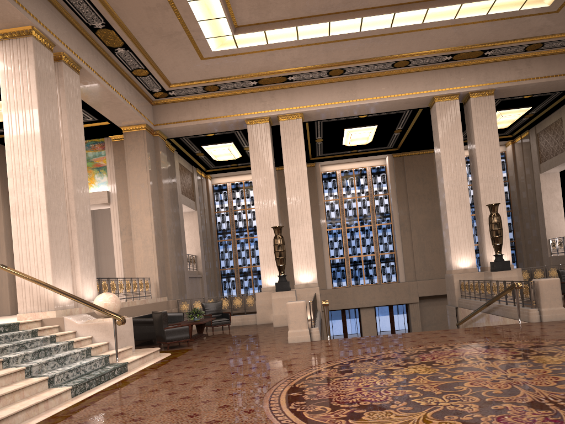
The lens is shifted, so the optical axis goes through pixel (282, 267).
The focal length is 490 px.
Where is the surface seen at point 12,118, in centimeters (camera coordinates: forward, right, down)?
(900, -499, -275)

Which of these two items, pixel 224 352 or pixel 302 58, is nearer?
pixel 224 352

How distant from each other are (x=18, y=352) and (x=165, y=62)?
8967 millimetres

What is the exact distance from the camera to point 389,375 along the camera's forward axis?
5860 mm

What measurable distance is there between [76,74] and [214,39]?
135 inches

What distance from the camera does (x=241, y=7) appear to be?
10.9 m

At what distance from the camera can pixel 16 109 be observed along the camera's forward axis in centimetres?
899

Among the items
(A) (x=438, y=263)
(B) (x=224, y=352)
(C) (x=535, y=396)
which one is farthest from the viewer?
(A) (x=438, y=263)

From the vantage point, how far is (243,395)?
547cm

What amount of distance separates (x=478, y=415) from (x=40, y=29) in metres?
9.80

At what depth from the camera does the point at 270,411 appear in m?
4.74

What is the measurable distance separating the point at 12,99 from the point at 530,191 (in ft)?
61.3

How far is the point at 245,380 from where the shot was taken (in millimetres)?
6350

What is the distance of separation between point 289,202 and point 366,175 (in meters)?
8.27

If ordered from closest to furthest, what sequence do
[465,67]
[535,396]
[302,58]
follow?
[535,396] → [302,58] → [465,67]

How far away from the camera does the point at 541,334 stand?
25.4 feet

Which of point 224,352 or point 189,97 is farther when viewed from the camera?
point 189,97

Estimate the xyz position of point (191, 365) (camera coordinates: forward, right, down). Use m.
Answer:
(7.97, -1.49, 1.60)

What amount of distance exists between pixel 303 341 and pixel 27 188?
5.90 metres

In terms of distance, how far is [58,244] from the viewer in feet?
30.2

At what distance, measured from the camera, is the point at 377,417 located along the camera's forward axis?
13.7ft

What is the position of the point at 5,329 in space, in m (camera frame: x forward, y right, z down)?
(7.84, -4.46, 0.99)

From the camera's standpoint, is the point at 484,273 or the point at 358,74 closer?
the point at 484,273
